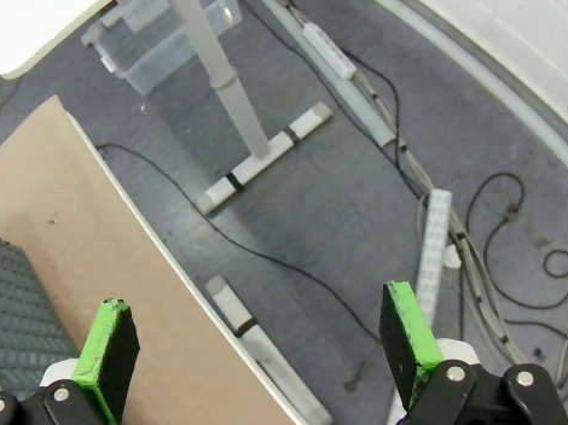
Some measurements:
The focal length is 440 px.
At what distance from the camera does the spot at pixel (416, 274) appear?
[A] 118.7 centimetres [B] 61.3 centimetres
-> A
Would you say the spot at pixel (323, 10) sits under 200 centimetres away from the camera?
[A] Yes [B] No
-> A
Range to the spot at pixel (511, 139)?
[A] 533.9 centimetres [B] 59.4 centimetres [C] 123.5 centimetres [D] 256.7 centimetres
-> C
What's the depth to the spot at pixel (82, 368)?
[A] 14.9 centimetres [B] 6.5 centimetres [C] 9.8 centimetres
-> C
Which is at less depth: the spot at pixel (462, 54) or the spot at pixel (86, 280)?
[A] the spot at pixel (462, 54) [B] the spot at pixel (86, 280)
-> B
The spot at pixel (189, 353) to the spot at pixel (511, 139), how far?
[A] 182.6 centimetres [B] 58.1 centimetres [C] 85.1 centimetres [D] 124.6 centimetres
-> D
How far from the spot at pixel (416, 274) is the spot at pixel (462, 54)?
[A] 39.1 centimetres [B] 75.0 centimetres
-> B
Tell me if the spot at pixel (189, 353) is beyond 70 centimetres from the camera.
[A] No [B] Yes
-> A
